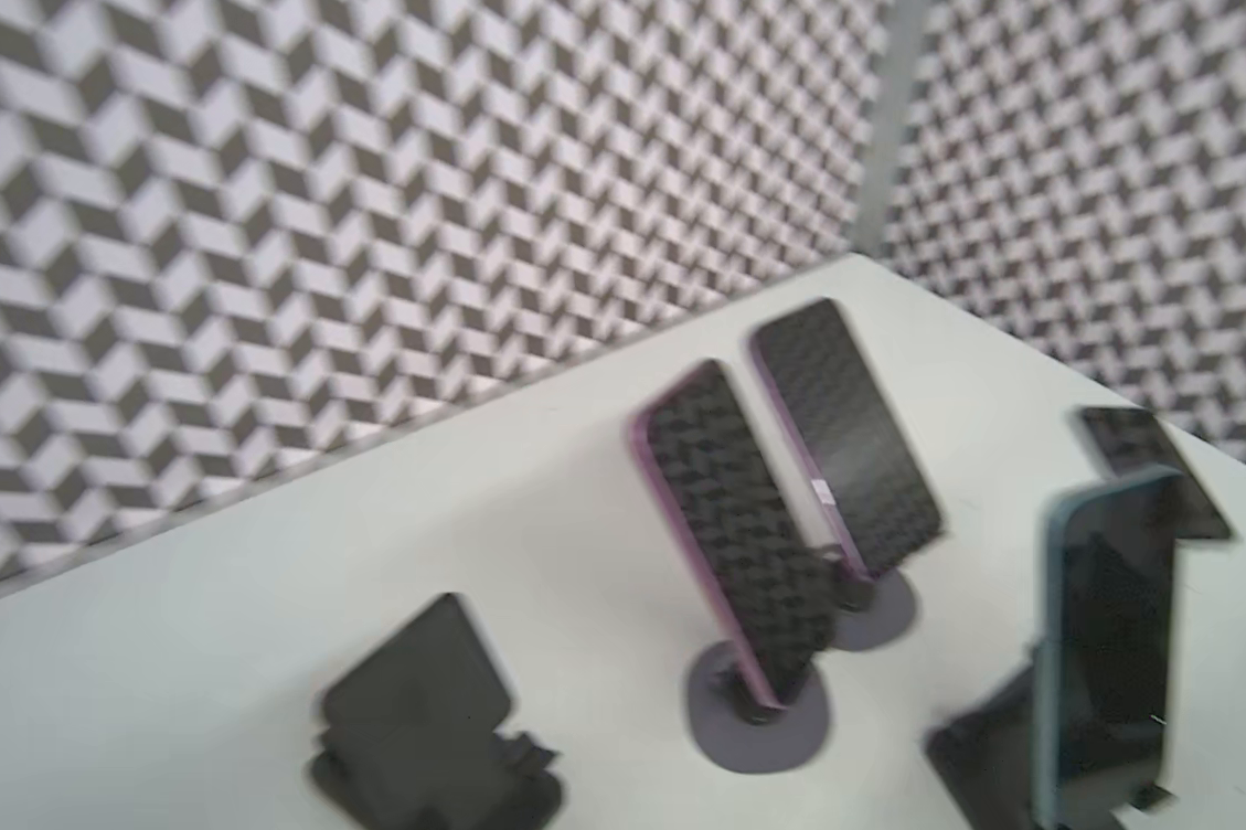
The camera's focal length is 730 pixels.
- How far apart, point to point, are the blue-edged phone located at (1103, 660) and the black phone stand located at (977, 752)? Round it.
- about 0.11 m
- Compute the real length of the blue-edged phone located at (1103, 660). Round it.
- about 0.14 m
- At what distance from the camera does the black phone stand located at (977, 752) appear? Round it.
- about 0.39 m
